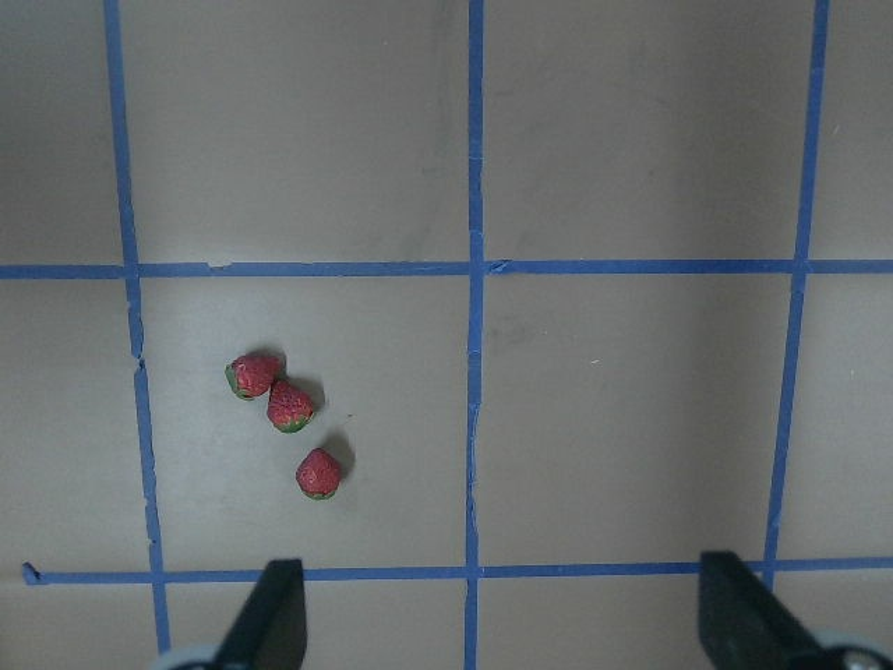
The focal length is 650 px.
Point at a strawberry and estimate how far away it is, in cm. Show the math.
Location: (317, 475)
Edges: (304, 493), (333, 459)
Apparent size = sqrt((333 - 304)^2 + (493 - 459)^2) = 45 px
Real size ≈ 3.1 cm
Distance from the camera = focal length * real size / apparent size = 650 * 3.1 / 45 = 44.8 cm
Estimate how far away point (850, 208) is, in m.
0.464
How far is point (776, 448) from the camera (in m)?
0.495
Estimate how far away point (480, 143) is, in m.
0.449
